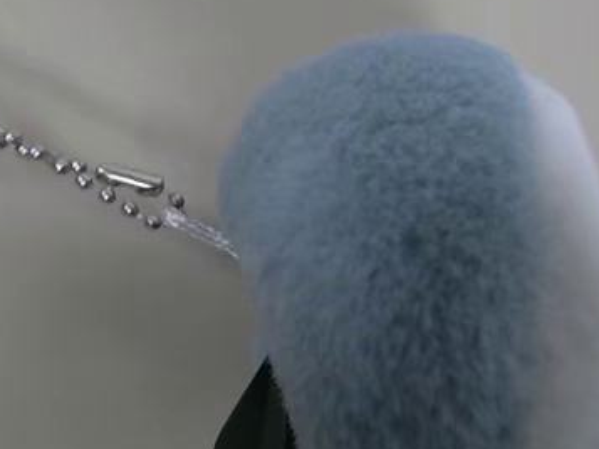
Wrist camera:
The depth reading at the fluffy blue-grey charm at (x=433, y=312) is 0.058 m.
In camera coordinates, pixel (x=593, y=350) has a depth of 0.059 m.
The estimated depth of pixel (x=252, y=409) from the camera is 0.066 m.
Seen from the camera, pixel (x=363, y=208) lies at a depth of 0.062 m.
